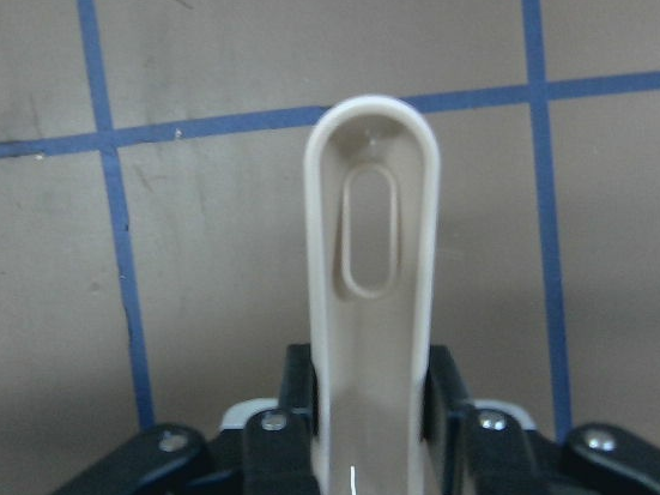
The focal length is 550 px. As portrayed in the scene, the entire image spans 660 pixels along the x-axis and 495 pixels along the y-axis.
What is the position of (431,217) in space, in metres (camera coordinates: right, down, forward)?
(0.029, -0.009, 0.160)

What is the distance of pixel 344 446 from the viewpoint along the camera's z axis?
0.535 ft

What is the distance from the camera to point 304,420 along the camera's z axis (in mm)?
114

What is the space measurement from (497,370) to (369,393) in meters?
0.166

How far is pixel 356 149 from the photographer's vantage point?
0.153 metres

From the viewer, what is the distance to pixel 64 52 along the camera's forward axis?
304mm

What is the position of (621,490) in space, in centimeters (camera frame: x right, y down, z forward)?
(5.1, 4.2, 9.6)

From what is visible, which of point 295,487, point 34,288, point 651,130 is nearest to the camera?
point 295,487

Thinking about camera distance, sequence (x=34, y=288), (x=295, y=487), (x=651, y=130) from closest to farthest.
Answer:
(x=295, y=487)
(x=651, y=130)
(x=34, y=288)

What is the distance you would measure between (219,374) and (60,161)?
149 mm

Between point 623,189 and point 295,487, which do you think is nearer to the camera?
point 295,487

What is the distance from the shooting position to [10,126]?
0.308 meters

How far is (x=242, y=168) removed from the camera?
304mm

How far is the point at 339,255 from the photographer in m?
0.154

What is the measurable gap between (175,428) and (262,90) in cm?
23.1

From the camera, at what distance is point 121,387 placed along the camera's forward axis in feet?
1.031

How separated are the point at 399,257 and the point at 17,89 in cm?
25.8

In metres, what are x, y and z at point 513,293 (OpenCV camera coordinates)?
(0.099, 0.025, 0.301)

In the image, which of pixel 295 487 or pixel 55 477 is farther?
pixel 55 477

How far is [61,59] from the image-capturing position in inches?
11.97

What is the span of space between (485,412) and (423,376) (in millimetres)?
33

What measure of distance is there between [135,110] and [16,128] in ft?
0.227
